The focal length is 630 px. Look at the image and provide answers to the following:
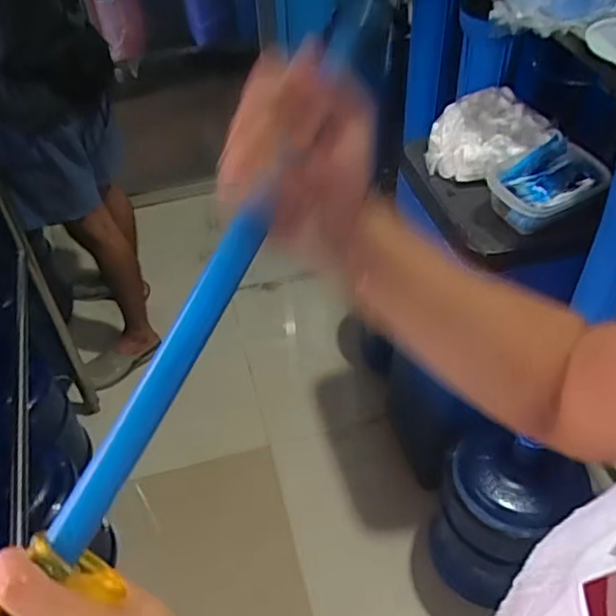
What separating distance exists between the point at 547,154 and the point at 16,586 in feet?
3.04

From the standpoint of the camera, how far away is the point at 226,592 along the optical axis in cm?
152.7

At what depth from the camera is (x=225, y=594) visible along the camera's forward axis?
5.005ft

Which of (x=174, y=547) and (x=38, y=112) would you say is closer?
(x=38, y=112)

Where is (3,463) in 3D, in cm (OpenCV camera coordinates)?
(-56.0, 28.6, 114.8)

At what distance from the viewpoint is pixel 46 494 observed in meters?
1.19

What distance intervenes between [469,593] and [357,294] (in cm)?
116.6

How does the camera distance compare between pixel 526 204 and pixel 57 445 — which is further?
pixel 57 445

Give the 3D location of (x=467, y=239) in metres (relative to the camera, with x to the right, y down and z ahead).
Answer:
(0.245, -0.106, 0.962)

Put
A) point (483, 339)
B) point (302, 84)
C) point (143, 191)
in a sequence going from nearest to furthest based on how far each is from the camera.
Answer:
point (302, 84) < point (483, 339) < point (143, 191)

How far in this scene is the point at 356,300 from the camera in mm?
405

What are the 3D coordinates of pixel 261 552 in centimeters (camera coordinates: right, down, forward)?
(-11.8, 61.4, 157.1)

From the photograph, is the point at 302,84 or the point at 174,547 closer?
the point at 302,84

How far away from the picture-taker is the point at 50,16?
45.47 inches

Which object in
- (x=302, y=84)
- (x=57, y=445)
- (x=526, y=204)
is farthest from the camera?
(x=57, y=445)

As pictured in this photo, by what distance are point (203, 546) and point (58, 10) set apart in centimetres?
121.0

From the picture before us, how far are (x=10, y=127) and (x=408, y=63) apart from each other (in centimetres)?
88.6

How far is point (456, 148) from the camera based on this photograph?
1023 mm

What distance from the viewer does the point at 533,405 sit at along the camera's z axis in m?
0.44

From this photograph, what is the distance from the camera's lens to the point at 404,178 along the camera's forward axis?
41.48 inches

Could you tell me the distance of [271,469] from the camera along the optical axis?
1.57 meters

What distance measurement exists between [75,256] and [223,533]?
3.466 feet

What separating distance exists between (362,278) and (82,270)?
1.87 meters
